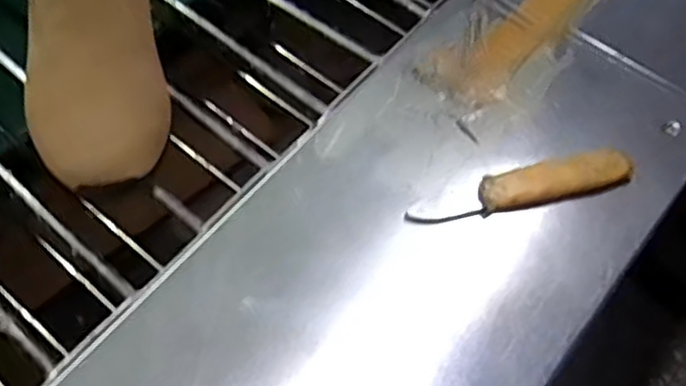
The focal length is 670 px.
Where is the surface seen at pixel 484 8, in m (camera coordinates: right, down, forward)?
(0.117, -0.152, 0.555)

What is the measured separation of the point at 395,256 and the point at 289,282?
0.073 meters

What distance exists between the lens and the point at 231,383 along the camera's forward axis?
1.362 feet

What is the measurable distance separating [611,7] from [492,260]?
0.251m

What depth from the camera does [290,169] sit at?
0.486 metres

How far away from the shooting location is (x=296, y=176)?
481mm

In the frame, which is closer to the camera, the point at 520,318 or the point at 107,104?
the point at 520,318

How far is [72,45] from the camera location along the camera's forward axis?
0.494m

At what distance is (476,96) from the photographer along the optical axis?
51.9 centimetres

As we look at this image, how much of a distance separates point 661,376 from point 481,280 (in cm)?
84.3

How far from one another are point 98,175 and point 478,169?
0.885 ft

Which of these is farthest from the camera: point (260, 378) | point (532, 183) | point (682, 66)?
point (682, 66)

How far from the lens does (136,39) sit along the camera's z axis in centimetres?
51.2

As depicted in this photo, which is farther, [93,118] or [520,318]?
[93,118]

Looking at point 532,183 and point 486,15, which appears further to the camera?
point 486,15

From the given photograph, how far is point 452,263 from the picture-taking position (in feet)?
1.479

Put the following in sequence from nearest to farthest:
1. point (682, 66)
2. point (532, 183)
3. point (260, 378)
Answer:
1. point (260, 378)
2. point (532, 183)
3. point (682, 66)

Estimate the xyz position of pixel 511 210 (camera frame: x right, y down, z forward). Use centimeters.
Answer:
(11.8, 1.2, 47.0)

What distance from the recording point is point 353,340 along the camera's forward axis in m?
0.421

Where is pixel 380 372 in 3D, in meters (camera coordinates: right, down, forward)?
(0.023, 0.110, 0.413)

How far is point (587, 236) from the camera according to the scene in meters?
0.465

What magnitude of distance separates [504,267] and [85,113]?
0.315 metres

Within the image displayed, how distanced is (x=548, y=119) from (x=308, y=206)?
0.637 feet
